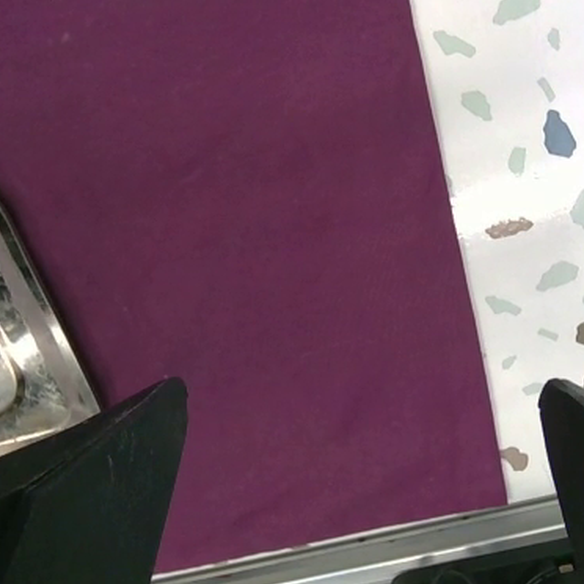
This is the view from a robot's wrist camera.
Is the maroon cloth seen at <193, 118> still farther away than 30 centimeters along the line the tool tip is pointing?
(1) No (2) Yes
(1) No
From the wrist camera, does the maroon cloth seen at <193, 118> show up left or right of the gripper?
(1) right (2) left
(2) left
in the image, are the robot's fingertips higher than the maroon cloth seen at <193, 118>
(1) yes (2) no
(2) no
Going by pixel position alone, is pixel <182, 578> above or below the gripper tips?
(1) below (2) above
(1) below
